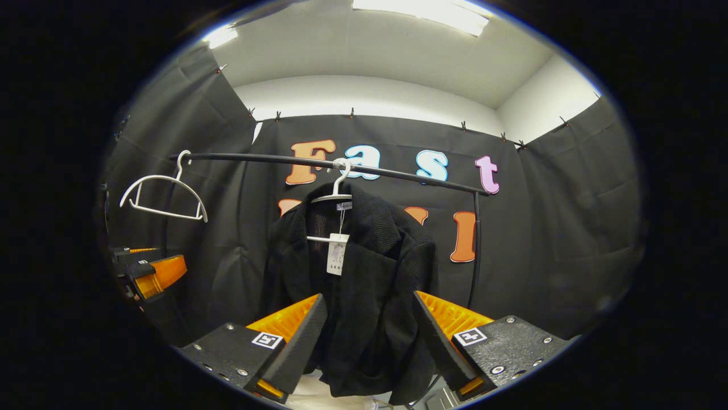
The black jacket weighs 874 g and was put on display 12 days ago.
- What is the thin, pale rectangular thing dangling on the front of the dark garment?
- It is a paper tag attached to the garment.
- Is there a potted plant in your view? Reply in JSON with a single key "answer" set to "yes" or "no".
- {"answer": "no"}
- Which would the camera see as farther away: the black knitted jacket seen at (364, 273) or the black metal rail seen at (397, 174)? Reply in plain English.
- The black metal rail is the farther one.
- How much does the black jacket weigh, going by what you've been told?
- The black jacket weighs 874 g.
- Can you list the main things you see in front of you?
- Black jacket, white hangers, black rail, paper tag, colourful letters, black curtains, ceiling lights
